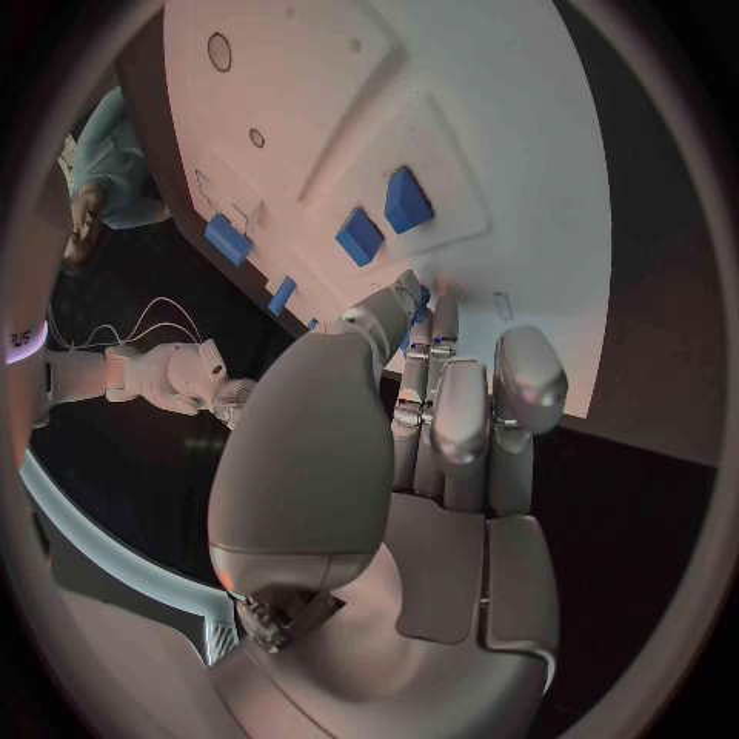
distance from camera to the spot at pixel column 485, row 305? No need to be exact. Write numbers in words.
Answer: twelve centimetres
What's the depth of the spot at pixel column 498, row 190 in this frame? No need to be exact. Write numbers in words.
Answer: six centimetres
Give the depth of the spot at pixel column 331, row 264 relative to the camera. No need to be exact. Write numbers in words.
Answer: eighteen centimetres
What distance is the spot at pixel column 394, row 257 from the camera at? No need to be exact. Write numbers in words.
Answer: twelve centimetres
